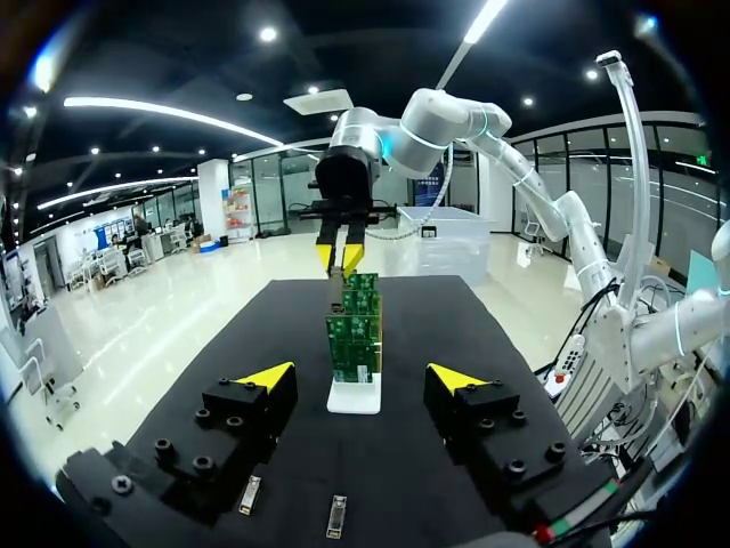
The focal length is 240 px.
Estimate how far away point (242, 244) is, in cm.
524.3
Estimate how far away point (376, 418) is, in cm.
30.4
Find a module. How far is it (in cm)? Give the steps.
Position in the image: (356, 320)
Edges: (327, 327), (381, 327)
Size in the image = 381 - 327 = 54 px
Real size ≈ 6.9 cm
Depth = focal length · real size / size in the image = 240 · 6.9 / 54 = 30.7 cm
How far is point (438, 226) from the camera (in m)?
2.342
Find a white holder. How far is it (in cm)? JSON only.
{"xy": [350, 399], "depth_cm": 33.5}
